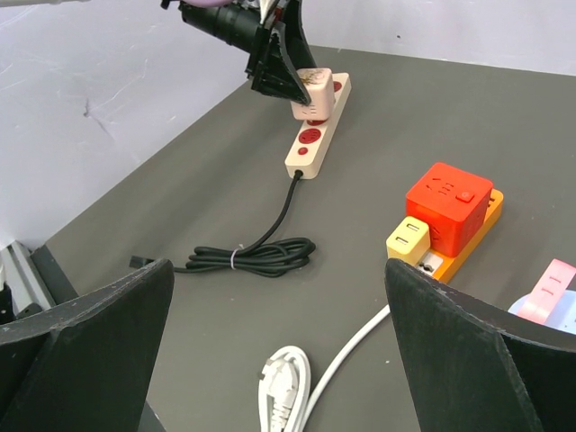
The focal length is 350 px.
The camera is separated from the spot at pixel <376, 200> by 471 mm.
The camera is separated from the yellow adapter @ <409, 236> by 333 mm.
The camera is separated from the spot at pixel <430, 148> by 501 mm.
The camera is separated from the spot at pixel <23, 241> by 680 mm.
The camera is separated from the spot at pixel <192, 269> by 469 mm.
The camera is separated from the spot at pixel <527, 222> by 387 mm.
